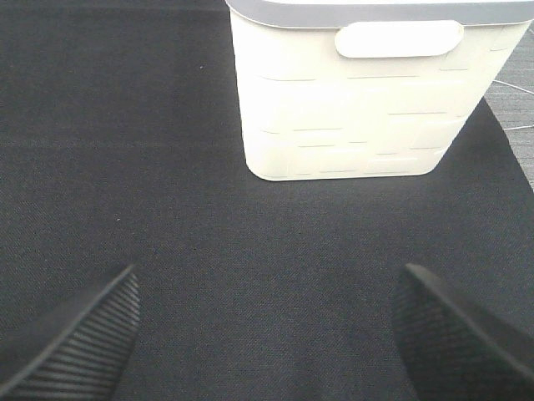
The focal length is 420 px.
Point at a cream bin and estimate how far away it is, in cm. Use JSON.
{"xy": [359, 93], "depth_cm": 33.1}
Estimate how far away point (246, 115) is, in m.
0.367
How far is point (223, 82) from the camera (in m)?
0.533
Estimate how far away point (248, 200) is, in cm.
41.7
